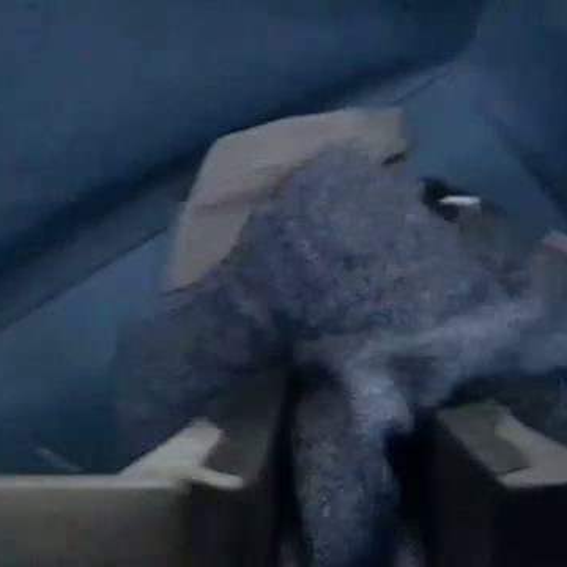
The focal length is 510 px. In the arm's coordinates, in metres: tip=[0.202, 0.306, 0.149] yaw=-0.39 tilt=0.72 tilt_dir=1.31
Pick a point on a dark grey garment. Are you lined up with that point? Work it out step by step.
Dark grey garment: at (372, 337)
Going straight down, the gripper lands at: (344, 377)
Gap right in the picture ≈ 0.006 m
Gap up in the picture ≈ 0.002 m
Picture right, in the arm's axes = (cos(yaw), sin(yaw)) = (cos(-0.39), sin(-0.39)) = (0.925, -0.380)
Picture up, in the arm's axes = (-sin(yaw), cos(yaw)) = (0.380, 0.925)
Move = gap right · picture right + gap up · picture up = 0.006 · (0.925, -0.380) + 0.002 · (0.380, 0.925) = (0.006, 0.000) m
Goal = tip + move = (0.202, 0.306) + (0.006, 0.000) = (0.208, 0.306) m
Length of the move = √(0.006² + 0.000²) = 0.006 m
Lined up (within 0.02 m)? 0.006 < 0.02, so yes
